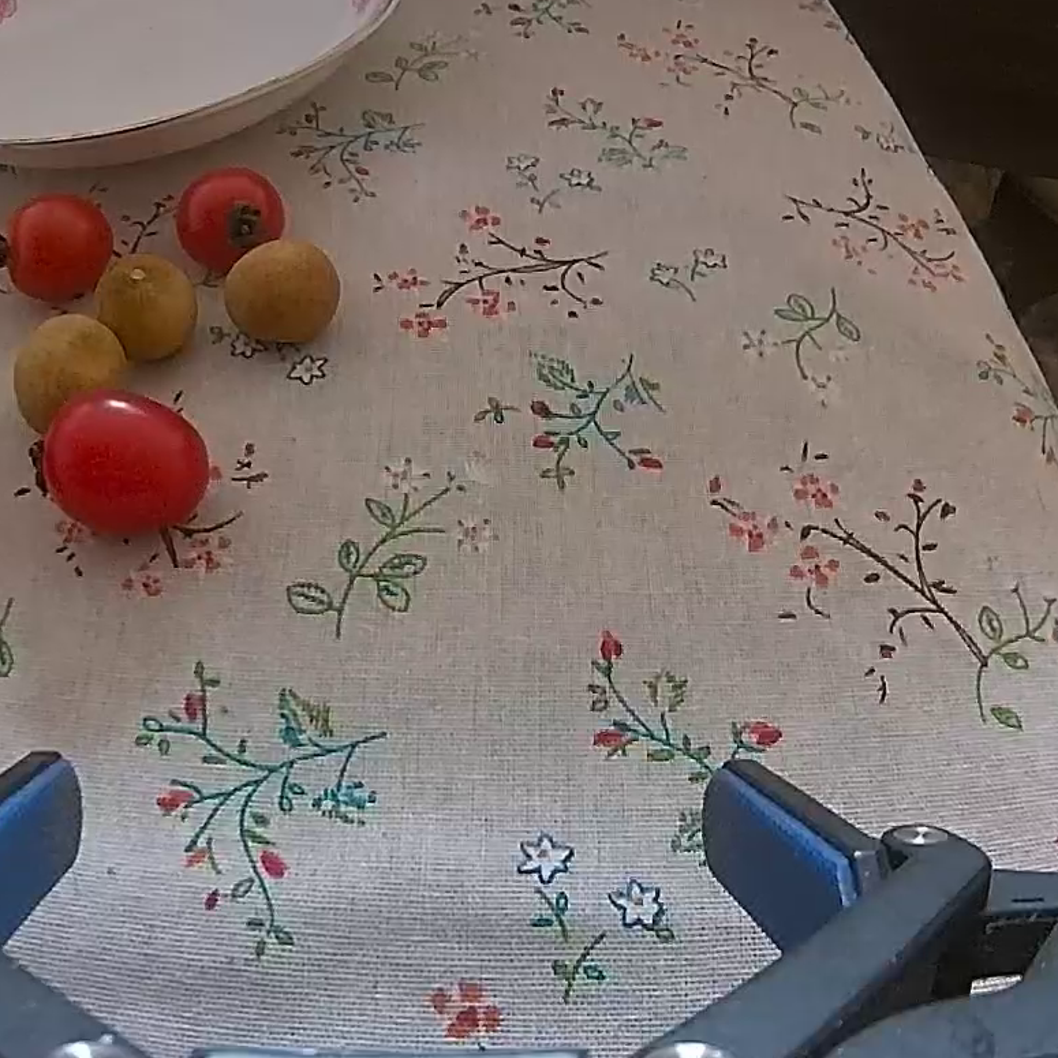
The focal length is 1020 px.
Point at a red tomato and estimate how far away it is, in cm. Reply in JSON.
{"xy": [124, 462], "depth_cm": 20.1}
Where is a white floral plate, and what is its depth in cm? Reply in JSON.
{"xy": [133, 36], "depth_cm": 33.8}
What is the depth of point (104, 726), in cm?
19.0
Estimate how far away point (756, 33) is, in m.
0.326
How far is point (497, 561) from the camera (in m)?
0.206
